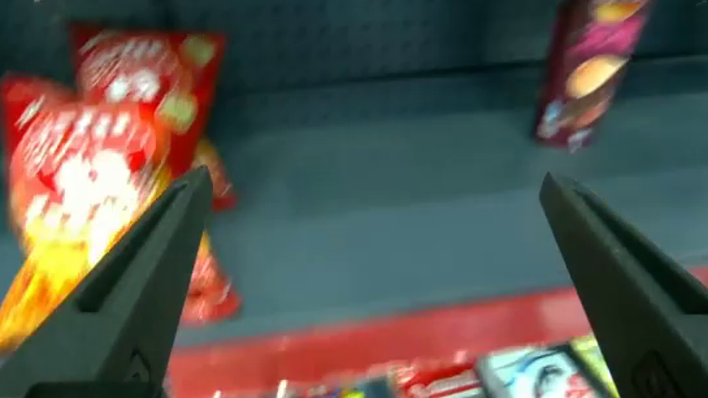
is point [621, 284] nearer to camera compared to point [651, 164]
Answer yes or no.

Yes

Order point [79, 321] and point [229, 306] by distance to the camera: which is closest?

point [79, 321]

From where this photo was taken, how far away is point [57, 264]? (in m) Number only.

0.291

